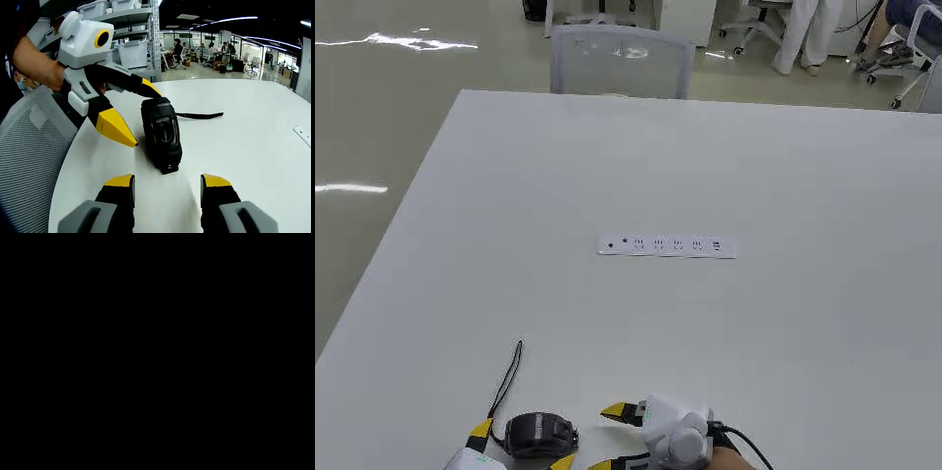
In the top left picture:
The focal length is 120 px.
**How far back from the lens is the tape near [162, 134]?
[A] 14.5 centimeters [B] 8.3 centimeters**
A

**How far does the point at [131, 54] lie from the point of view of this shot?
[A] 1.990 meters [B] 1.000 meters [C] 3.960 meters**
B

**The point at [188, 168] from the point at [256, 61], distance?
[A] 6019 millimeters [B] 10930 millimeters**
A

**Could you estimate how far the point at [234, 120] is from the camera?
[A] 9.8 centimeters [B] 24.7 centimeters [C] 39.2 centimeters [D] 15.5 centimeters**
B

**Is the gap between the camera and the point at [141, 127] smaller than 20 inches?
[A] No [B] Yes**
B

